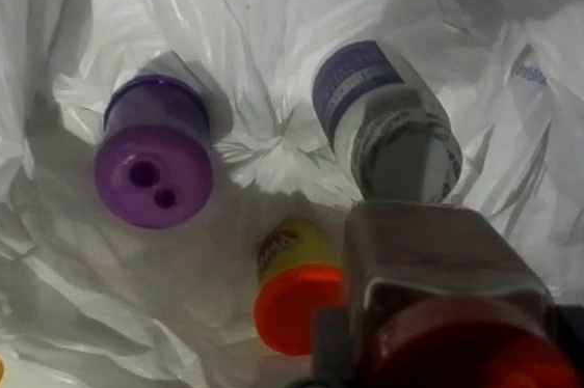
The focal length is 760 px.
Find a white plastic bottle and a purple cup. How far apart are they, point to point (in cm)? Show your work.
White plastic bottle: pixel (386, 122), depth ≈ 27.3 cm
Purple cup: pixel (155, 162), depth ≈ 28.8 cm
Difference in the image plane ≈ 8.7 cm
Depth difference = 28.8 - 27.3 = 1.5 cm
Distance = sqrt(difference in the image plane^2 + depth difference^2) = sqrt(8.7^2 + 1.5^2) = 8.8 cm
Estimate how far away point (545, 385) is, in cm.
13.4
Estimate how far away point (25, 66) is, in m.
0.26
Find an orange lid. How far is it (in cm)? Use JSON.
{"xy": [302, 292], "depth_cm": 34.1}
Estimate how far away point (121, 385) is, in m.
0.27
